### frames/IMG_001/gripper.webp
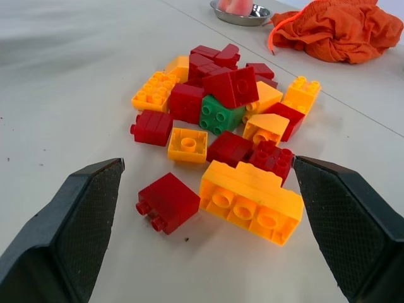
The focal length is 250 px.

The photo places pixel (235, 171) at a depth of 16cm.
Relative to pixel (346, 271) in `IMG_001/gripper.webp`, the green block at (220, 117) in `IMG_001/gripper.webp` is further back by 15cm.
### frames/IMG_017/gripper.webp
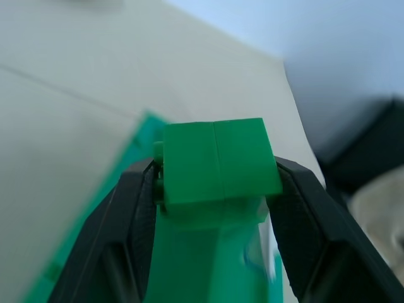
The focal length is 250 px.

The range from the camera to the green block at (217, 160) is 9cm.
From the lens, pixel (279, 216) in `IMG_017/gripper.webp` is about 8cm away.
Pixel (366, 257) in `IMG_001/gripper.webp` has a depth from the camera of 6cm.
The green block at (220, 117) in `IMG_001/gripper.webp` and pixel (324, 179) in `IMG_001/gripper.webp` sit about 15cm from each other.
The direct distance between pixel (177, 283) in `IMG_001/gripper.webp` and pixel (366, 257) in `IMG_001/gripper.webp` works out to 11cm.
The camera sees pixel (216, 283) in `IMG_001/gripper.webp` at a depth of 14cm.
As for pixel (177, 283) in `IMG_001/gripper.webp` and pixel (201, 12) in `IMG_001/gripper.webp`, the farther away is pixel (201, 12) in `IMG_001/gripper.webp`.
